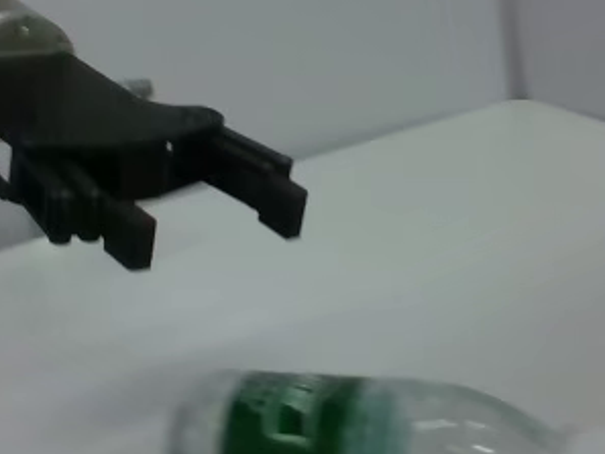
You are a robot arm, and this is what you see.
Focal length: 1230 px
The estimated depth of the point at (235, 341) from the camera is 0.69 meters.
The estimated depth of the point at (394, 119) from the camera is 1.01 meters.
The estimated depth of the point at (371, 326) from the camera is 0.67 meters.
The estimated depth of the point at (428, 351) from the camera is 0.63 meters.
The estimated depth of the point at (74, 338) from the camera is 0.73 meters.
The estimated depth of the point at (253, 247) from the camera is 0.82 meters.
